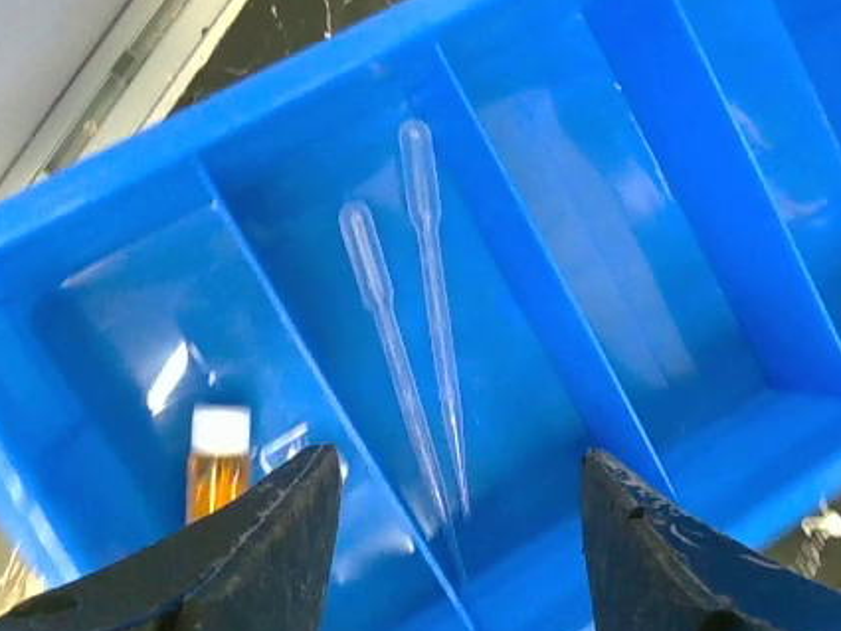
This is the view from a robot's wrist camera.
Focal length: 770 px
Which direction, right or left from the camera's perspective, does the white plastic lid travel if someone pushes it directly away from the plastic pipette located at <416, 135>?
Left.
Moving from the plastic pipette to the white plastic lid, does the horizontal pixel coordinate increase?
No.
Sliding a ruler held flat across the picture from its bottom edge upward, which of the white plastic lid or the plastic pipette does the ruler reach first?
The white plastic lid.
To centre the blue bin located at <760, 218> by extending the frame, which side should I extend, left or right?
Right.
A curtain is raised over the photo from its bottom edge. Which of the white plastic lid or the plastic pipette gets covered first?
The white plastic lid.
